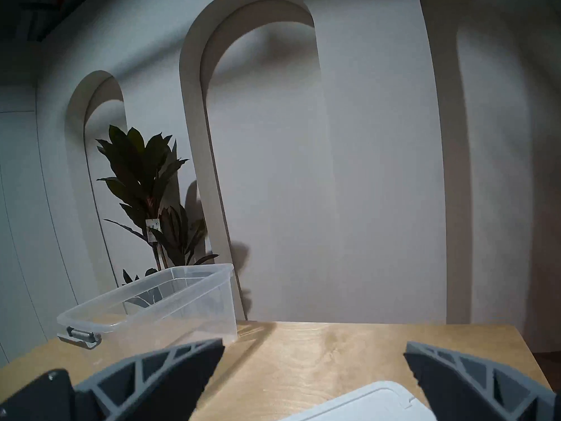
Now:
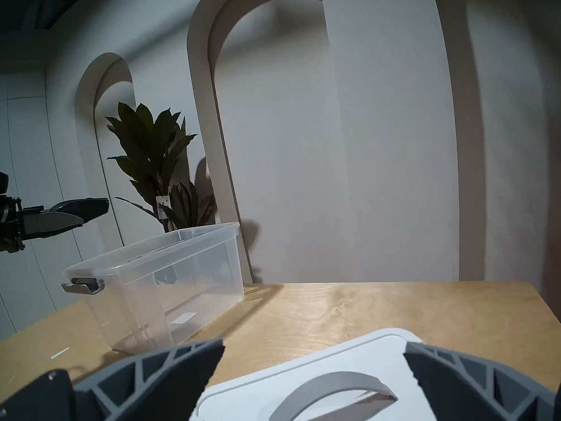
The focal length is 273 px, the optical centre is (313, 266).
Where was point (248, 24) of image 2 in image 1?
[240, 49]
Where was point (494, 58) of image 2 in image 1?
[481, 87]
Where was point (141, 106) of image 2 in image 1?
[132, 130]
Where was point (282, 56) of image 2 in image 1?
[273, 83]
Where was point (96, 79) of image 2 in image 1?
[86, 97]
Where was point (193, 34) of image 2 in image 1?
[185, 57]
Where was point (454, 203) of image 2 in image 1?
[441, 231]
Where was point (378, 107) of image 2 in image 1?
[368, 137]
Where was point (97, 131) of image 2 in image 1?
[87, 149]
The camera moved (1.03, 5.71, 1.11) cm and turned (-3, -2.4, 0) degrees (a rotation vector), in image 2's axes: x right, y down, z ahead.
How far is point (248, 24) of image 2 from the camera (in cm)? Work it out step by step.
Match in image 1: (240, 49)
Lens distortion: too large to triangulate
Depth by eye ≈ 136.2 cm
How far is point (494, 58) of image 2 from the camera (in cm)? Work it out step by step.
Match in image 1: (481, 87)
Lens distortion: too large to triangulate
Depth by eye ≈ 106.5 cm
